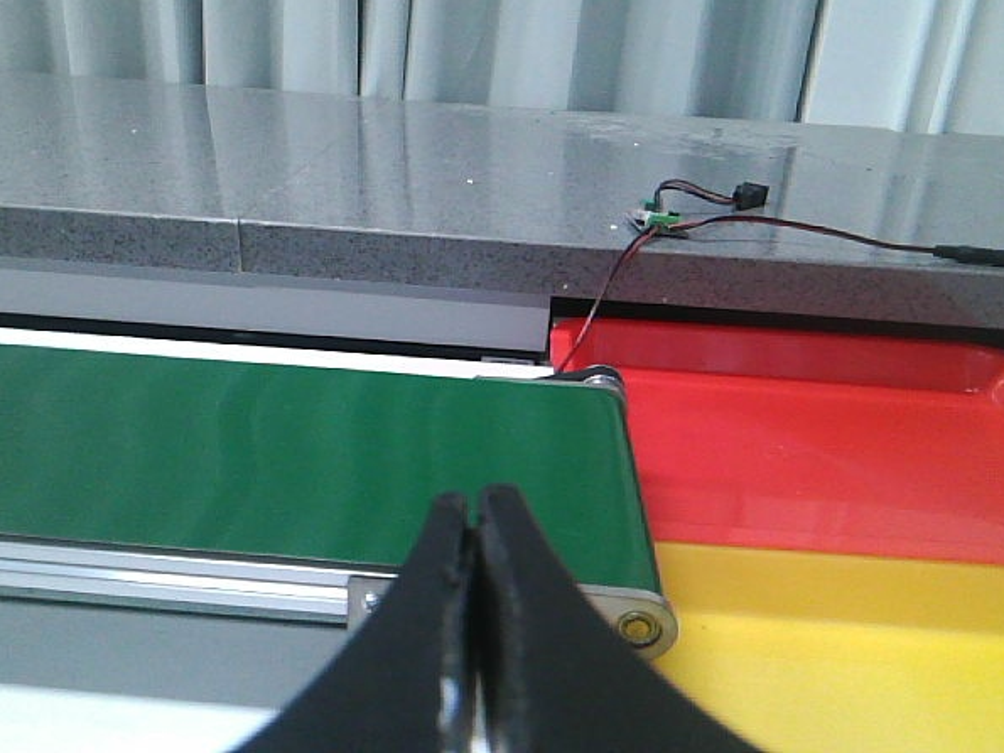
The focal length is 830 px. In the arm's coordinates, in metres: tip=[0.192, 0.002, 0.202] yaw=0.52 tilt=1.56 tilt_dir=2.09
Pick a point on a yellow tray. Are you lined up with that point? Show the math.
Yellow tray: pixel (844, 635)
Where the gripper would land, going straight down: below the picture
Gap right in the picture ≈ 0.166 m
Gap up in the picture ≈ 0.202 m
Picture right, in the arm's axes = (cos(yaw), sin(yaw)) = (cos(0.52), sin(0.52)) = (0.868, 0.497)
Picture up, in the arm's axes = (-sin(yaw), cos(yaw)) = (-0.497, 0.868)
Move = gap right × picture right + gap up × picture up = 0.166 × (0.868, 0.497) + 0.202 × (-0.497, 0.868) = (0.044, 0.258) m
Goal = tip + move = (0.192, 0.002) + (0.044, 0.258) = (0.236, 0.260) m
Length of the move = √(0.044² + 0.258²) = 0.262 m
Lined up (within 0.02 m)? 0.262 ≥ 0.02, so no
